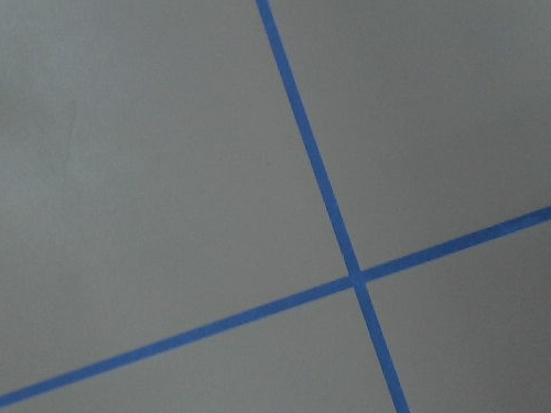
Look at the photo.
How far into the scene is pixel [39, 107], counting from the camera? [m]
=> 0.480
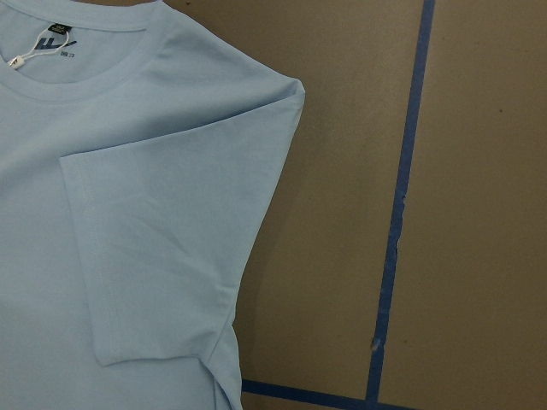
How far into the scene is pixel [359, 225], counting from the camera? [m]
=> 0.337
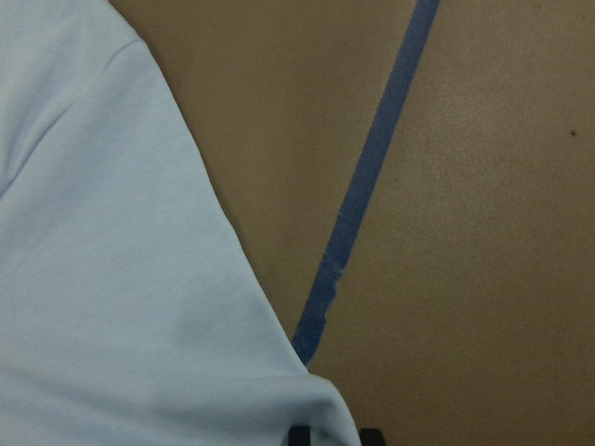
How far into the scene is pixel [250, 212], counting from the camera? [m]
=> 0.181
